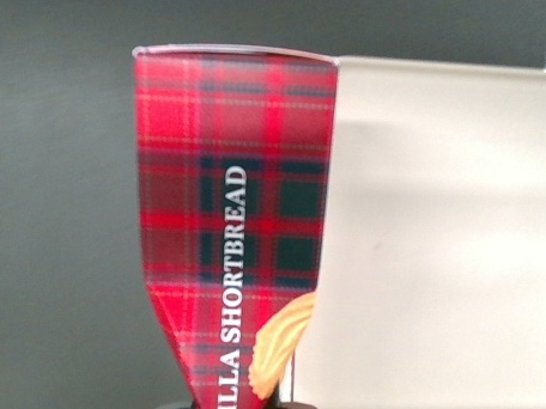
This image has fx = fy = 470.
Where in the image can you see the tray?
x=485, y=245
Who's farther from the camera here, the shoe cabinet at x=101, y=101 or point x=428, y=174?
Not found
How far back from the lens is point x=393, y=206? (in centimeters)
Around 34 cm
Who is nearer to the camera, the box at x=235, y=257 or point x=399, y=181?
The box at x=235, y=257
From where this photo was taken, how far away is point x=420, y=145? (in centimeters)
Around 33 cm
